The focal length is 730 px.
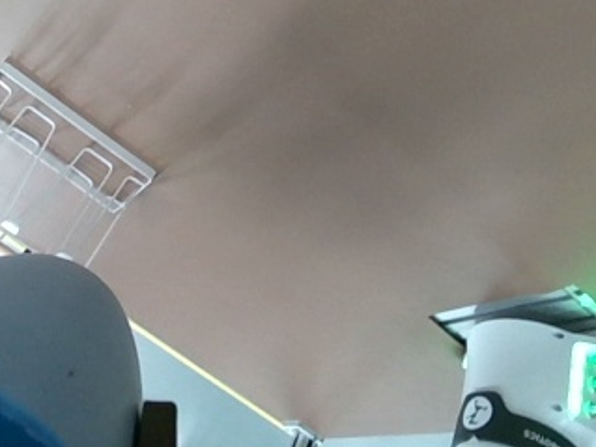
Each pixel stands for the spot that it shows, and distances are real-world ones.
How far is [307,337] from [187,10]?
0.606m

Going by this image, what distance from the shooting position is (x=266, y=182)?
828mm

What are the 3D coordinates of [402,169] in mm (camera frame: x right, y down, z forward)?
(99, -54, 727)

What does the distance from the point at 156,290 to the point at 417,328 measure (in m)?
0.447

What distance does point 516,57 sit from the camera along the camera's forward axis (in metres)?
0.574

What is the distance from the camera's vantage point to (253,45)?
0.659 metres

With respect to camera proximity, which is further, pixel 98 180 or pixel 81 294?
pixel 98 180

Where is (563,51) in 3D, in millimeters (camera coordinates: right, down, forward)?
(192, -127, 558)

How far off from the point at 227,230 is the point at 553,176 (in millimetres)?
427

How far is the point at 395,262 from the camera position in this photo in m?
0.865

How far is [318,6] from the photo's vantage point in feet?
1.954

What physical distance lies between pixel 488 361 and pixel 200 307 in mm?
496

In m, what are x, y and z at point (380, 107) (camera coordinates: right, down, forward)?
(0.072, -0.106, 0.669)

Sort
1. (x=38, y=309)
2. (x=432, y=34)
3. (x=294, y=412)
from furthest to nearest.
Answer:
(x=294, y=412) > (x=432, y=34) > (x=38, y=309)

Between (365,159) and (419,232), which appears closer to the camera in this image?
(365,159)

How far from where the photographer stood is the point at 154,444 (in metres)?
0.138

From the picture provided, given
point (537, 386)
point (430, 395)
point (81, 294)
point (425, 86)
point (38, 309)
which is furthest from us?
point (430, 395)

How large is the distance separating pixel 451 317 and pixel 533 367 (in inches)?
4.89

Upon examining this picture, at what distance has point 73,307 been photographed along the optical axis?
154 millimetres

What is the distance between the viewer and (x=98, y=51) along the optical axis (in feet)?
2.432

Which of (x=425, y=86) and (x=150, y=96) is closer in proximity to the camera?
(x=425, y=86)

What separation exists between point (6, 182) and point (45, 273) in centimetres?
84.3

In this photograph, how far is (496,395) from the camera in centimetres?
81.7
